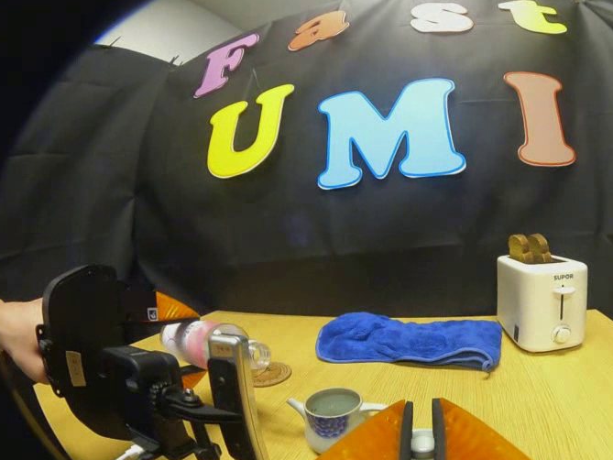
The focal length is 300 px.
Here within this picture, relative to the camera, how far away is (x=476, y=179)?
21.66 inches

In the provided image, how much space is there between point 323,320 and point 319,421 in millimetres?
498

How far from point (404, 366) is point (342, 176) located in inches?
19.73

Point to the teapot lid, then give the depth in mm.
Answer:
(423, 443), 75 mm

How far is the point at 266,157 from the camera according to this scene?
0.796 meters

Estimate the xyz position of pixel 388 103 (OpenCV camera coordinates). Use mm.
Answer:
(171, -370, 660)

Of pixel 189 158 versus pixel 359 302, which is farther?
pixel 189 158

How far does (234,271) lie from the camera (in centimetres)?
86.8

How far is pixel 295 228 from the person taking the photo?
76.1 cm

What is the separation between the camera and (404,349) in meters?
0.418

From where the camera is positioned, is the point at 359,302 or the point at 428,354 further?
the point at 359,302

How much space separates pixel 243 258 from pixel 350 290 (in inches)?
13.48

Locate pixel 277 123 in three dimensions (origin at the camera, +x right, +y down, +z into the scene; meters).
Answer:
(-0.110, -0.345, 0.798)

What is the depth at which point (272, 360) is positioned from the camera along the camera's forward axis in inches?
19.76

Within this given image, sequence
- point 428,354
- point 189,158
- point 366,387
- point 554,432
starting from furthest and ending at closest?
point 189,158 > point 428,354 > point 366,387 > point 554,432

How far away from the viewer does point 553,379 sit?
0.220 meters

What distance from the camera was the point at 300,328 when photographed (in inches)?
26.33

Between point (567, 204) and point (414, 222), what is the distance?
14.25 inches
